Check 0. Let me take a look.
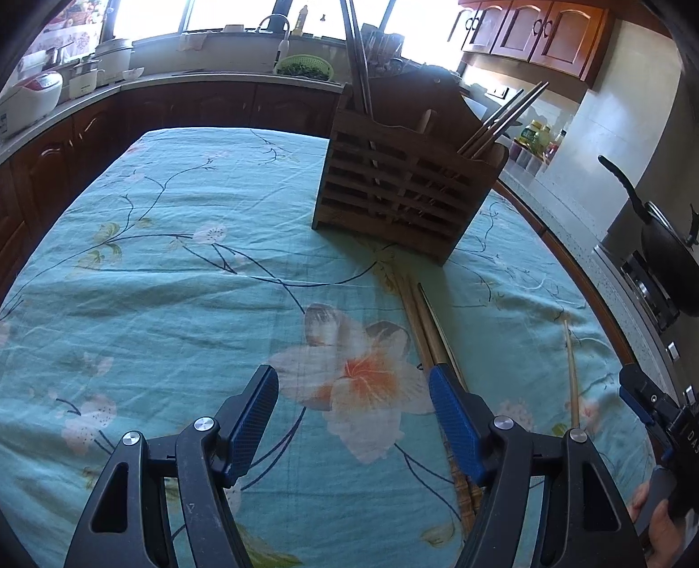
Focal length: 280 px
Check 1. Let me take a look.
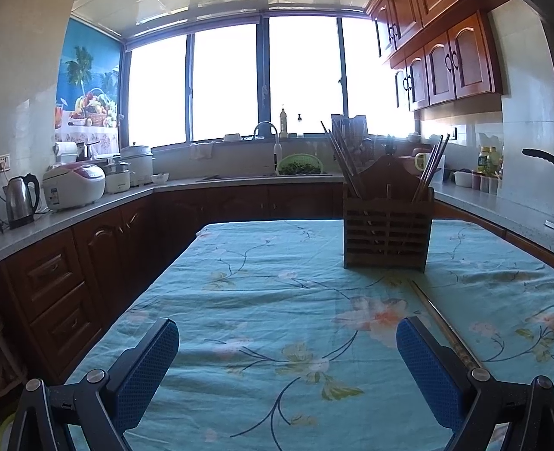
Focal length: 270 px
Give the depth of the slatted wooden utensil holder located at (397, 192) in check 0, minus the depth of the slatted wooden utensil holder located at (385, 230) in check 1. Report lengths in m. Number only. -0.20
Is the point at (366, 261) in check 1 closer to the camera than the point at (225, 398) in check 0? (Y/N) N
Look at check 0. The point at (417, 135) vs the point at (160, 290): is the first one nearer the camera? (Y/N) N
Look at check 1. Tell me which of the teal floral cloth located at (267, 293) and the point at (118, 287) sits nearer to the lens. teal floral cloth located at (267, 293)
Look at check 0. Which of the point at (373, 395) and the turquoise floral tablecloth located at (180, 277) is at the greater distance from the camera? turquoise floral tablecloth located at (180, 277)
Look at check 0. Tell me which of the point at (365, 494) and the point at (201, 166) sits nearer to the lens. point at (365, 494)
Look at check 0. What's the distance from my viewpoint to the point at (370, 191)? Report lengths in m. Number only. 0.27
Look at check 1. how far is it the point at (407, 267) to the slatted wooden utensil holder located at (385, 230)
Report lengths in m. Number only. 0.08
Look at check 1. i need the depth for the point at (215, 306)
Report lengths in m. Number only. 0.36
